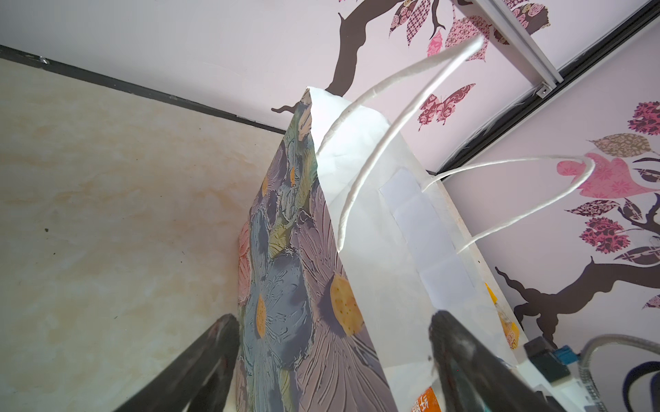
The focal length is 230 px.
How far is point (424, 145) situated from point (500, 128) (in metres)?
0.264

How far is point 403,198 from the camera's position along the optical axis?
0.252 m

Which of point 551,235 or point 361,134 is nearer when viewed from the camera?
point 361,134

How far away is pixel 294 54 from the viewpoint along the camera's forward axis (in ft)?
1.592

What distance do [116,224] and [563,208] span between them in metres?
1.012

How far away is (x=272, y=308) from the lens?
19.9 centimetres

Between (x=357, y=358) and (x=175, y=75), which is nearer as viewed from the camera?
(x=357, y=358)

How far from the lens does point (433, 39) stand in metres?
0.540

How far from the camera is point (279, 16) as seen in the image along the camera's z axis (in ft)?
1.397

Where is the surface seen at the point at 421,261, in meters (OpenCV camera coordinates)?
(0.084, 0.057, 0.227)

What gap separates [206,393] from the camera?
78mm

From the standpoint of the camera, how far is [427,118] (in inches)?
29.28

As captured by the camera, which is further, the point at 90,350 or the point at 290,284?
the point at 90,350

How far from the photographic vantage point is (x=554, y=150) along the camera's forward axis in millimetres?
701

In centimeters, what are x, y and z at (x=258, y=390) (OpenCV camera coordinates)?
(-7.1, 16.7, 21.6)

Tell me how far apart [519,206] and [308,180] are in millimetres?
862

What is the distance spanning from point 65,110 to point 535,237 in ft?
3.623
